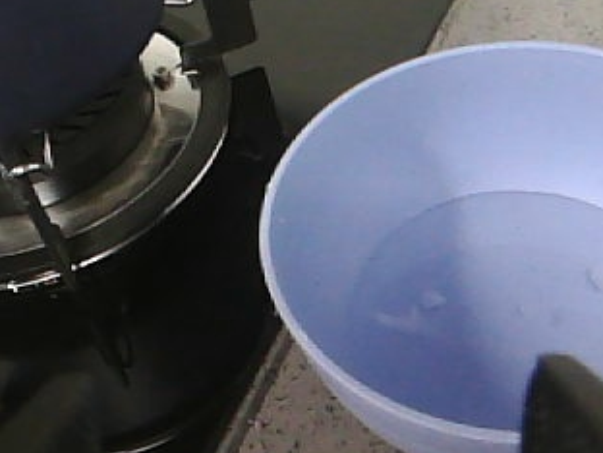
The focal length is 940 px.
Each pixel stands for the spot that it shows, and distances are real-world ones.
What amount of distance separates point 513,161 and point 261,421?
128 millimetres

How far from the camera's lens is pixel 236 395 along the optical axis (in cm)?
32.7

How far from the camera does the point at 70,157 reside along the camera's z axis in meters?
0.372

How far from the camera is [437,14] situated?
1.462 ft

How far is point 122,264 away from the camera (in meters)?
0.372

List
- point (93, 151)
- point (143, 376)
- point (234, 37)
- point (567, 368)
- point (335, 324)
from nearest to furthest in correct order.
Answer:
point (567, 368) → point (335, 324) → point (143, 376) → point (93, 151) → point (234, 37)

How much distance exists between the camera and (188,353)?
13.41 inches

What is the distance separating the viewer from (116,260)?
1.214 feet

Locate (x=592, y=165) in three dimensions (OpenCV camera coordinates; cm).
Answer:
(10.3, -2.2, 33.4)

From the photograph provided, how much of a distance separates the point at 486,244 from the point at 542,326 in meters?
0.036

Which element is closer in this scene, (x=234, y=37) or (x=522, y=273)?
(x=522, y=273)

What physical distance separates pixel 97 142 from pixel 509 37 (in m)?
0.193

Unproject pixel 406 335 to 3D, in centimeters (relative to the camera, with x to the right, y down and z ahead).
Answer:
(3.5, 3.6, 31.8)

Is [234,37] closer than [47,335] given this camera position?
No

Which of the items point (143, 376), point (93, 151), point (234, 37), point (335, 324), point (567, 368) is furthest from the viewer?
point (234, 37)

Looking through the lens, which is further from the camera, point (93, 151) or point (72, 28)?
point (93, 151)

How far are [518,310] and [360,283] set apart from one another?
5.4 centimetres

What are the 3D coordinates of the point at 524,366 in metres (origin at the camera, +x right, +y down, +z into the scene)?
(0.072, 0.045, 0.308)

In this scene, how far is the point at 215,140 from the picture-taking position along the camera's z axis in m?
0.399

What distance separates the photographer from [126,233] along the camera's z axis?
14.61 inches

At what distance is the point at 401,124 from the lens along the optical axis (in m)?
0.326

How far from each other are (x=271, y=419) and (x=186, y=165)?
0.119 m

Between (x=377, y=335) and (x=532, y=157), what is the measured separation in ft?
0.288
